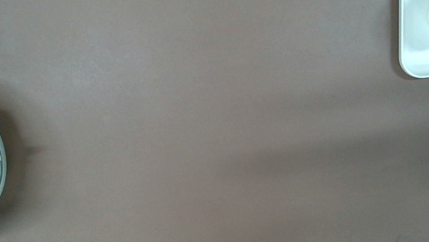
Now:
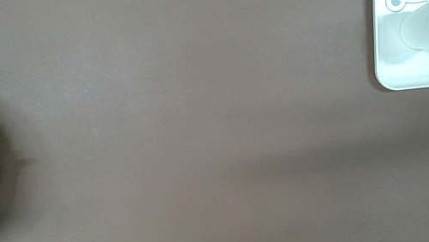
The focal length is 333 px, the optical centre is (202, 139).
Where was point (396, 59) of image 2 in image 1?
[421, 45]
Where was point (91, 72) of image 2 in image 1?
[101, 57]
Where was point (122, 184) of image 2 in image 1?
[133, 174]
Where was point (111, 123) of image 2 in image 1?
[122, 110]
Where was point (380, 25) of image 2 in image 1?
[406, 8]
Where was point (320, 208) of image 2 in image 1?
[337, 200]
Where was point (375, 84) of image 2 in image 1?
[398, 71]
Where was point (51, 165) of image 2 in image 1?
[61, 153]
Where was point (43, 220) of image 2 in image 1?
[52, 210]
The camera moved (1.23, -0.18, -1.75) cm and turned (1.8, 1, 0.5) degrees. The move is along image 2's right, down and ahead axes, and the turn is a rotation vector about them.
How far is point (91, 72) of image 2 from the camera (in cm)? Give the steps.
In image 1: (101, 57)
Lens distortion: small
Without the rotation = (101, 57) rotated by (-1.8, -1, -0.5) degrees = (95, 69)
Parallax in x = 95 - 91 = 4 px, too small to triangulate
Depth by eye ~ 50.4 cm
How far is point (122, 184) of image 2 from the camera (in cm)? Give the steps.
In image 1: (133, 174)
Lens distortion: small
Without the rotation = (133, 174) rotated by (-1.8, -1, -0.5) degrees = (127, 185)
Parallax in x = 127 - 122 = 5 px, too small to triangulate
Depth by eye ~ 52.8 cm
